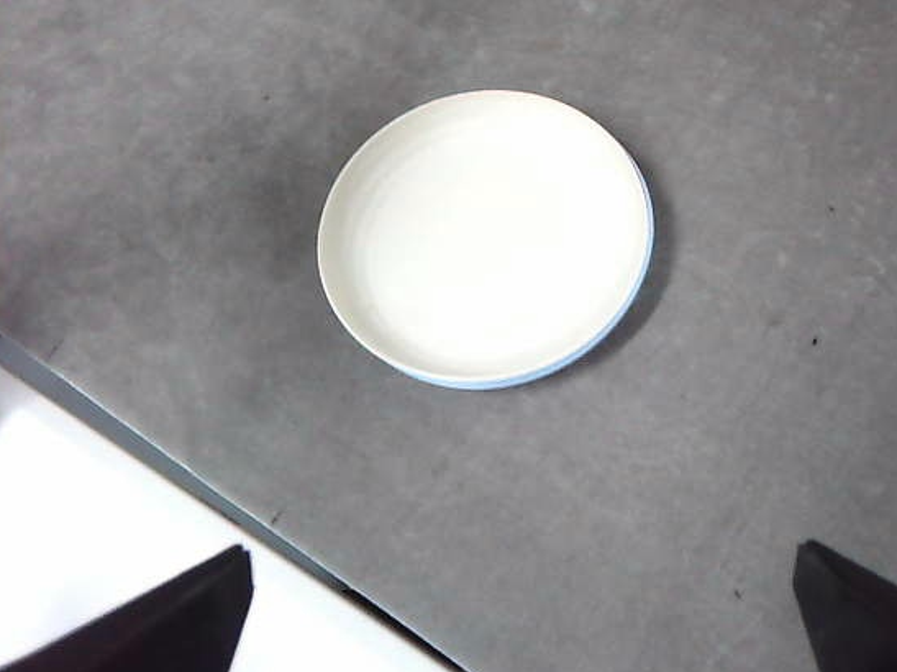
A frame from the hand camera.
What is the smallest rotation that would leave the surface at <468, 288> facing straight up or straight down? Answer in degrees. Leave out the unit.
1
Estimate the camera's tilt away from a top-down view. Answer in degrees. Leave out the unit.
29
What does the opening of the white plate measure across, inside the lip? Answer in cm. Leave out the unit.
19.6
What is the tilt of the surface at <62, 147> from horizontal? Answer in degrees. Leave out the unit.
0
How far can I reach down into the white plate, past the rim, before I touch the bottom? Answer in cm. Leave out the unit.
1.9
